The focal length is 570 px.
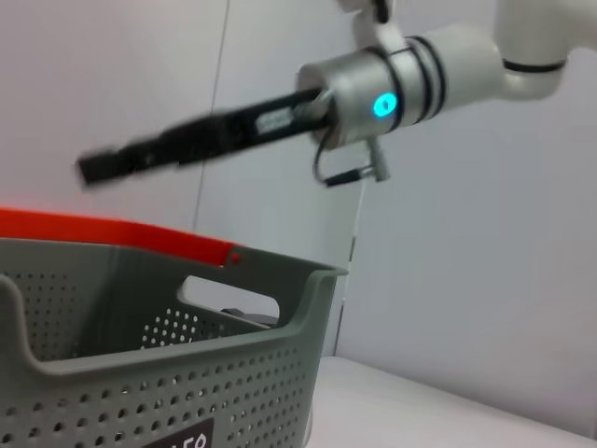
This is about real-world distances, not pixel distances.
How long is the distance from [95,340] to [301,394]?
0.763 ft

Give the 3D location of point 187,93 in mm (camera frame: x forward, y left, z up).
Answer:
(601, 112, 141)

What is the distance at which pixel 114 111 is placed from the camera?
0.530 meters

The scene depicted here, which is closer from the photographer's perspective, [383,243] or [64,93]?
[64,93]

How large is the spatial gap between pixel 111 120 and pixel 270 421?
319 mm

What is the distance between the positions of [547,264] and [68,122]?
0.669 m

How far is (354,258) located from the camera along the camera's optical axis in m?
0.974

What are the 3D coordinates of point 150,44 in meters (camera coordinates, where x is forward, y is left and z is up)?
(0.551, 0.137, 0.177)

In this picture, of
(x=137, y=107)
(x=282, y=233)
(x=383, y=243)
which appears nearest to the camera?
(x=137, y=107)

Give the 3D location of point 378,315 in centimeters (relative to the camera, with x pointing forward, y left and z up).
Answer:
(95.0, -14.2, -14.8)

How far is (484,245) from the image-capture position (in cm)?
87.1

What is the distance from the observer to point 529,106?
846 mm

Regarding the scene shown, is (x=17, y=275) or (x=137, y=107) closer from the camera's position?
(x=17, y=275)

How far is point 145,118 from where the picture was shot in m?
0.561

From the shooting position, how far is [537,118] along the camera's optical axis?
0.840 metres

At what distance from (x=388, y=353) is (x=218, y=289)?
347 mm

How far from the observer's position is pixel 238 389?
32.0cm

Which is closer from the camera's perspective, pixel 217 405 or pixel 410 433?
pixel 217 405

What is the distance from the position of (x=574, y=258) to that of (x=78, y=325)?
0.663m

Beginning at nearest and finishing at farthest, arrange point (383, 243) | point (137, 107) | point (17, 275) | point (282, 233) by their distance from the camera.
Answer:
point (17, 275), point (137, 107), point (282, 233), point (383, 243)

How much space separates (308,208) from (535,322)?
1.215 feet

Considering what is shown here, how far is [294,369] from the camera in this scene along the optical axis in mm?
376

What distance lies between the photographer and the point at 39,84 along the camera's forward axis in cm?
46.7
